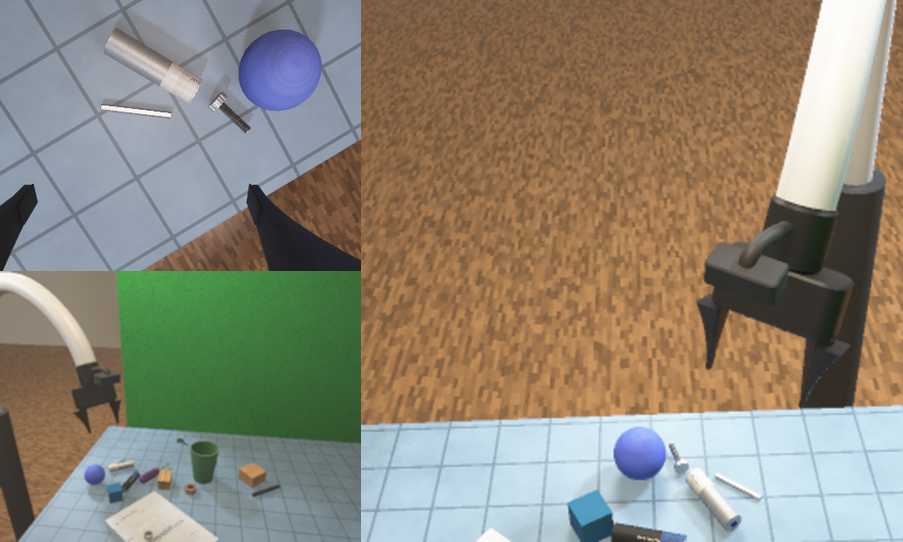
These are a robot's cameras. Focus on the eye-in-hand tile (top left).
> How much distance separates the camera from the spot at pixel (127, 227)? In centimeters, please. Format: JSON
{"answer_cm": 22.9}
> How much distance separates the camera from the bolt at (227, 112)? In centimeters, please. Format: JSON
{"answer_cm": 22.4}
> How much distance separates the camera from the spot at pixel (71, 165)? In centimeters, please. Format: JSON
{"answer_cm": 22.2}
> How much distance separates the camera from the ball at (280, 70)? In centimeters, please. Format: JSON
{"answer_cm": 18.7}
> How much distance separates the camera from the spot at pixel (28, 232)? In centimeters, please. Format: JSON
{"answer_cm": 22.1}
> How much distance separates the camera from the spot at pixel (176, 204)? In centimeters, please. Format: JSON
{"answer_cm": 23.2}
